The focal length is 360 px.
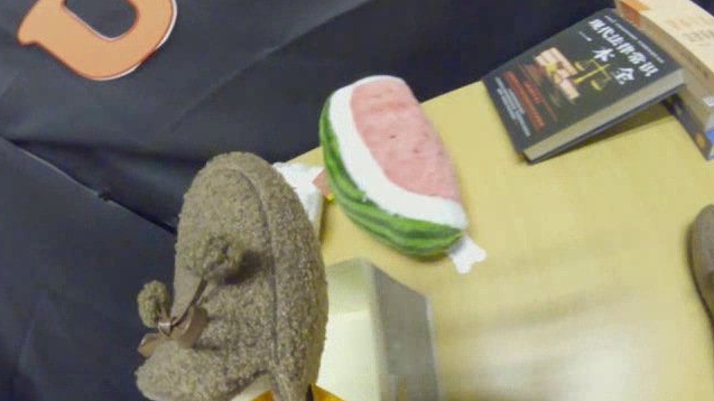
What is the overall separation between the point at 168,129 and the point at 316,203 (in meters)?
0.450

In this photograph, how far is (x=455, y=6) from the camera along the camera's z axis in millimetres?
537

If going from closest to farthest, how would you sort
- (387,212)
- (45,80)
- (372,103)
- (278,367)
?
(278,367), (387,212), (372,103), (45,80)

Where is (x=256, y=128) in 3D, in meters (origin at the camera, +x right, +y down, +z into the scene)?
(-0.208, -0.178, 0.728)

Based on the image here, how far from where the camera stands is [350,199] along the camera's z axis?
424 millimetres

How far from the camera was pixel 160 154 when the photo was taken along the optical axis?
0.747m

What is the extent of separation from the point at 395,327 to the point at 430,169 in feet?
0.644

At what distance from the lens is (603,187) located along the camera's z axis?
14.62 inches

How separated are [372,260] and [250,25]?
499 millimetres

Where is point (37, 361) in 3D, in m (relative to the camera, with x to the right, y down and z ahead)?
(-0.749, 0.429, 0.511)

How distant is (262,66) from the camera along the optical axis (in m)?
0.619

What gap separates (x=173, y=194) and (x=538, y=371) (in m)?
0.899

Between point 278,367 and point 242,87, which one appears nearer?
point 278,367

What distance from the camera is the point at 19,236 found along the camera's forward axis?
56.7 cm

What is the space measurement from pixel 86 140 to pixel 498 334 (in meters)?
0.924

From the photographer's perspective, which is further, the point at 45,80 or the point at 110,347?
the point at 110,347

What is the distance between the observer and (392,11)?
547 millimetres

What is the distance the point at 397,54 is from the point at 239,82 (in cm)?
30.5

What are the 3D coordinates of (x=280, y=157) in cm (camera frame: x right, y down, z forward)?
(-17.0, -11.4, 80.1)

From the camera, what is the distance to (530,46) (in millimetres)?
599

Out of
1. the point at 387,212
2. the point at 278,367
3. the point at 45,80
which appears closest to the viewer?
the point at 278,367

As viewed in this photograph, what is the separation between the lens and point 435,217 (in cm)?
37.2

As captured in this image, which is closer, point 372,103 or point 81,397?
point 372,103
